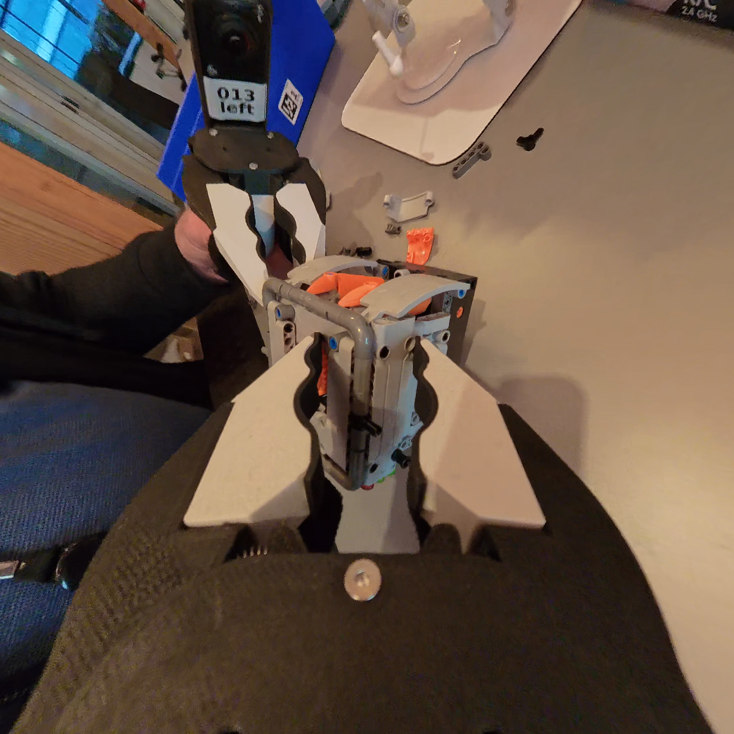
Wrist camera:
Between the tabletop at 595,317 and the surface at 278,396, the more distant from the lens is the tabletop at 595,317.
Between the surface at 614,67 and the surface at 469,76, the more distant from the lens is the surface at 469,76.
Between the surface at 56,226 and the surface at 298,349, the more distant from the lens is the surface at 56,226.
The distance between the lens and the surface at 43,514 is 191 mm.
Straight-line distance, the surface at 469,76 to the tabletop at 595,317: 265 mm.
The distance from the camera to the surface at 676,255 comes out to 175 mm.
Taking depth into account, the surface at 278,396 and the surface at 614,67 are 324 mm apart.
